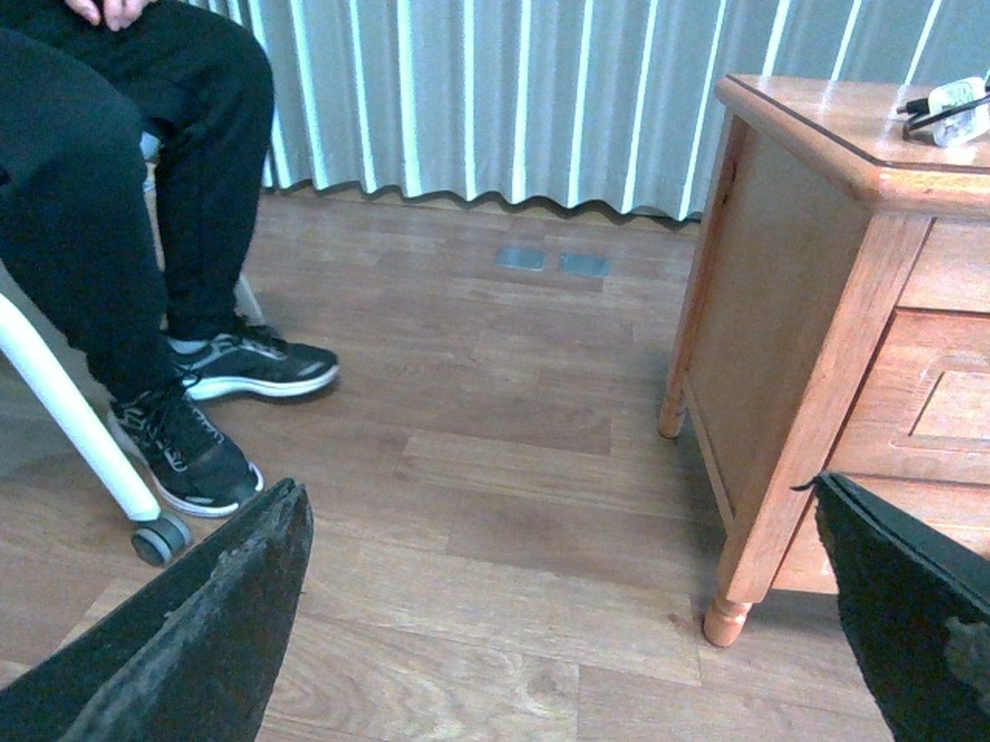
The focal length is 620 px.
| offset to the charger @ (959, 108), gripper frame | Right 28.6 centimeters / up 2.2 centimeters / forward 34.4 centimeters. |
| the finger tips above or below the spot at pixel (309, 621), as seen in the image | Above. |
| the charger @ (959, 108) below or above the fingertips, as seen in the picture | Above. |
